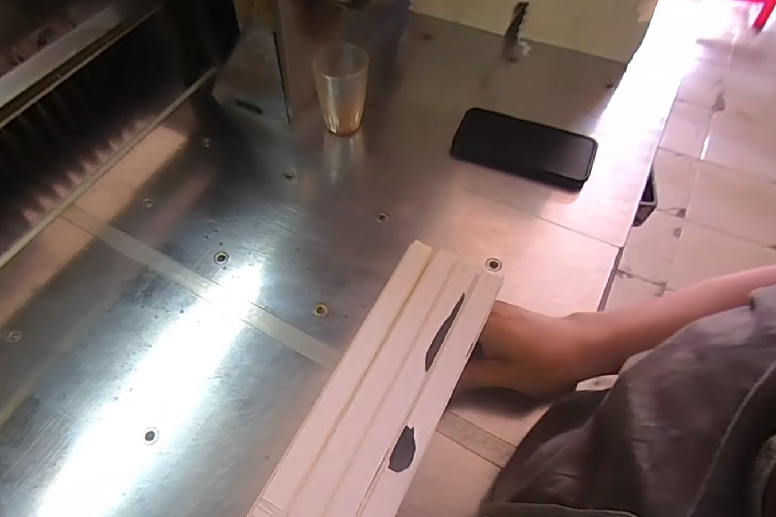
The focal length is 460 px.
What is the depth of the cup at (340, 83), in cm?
60.5
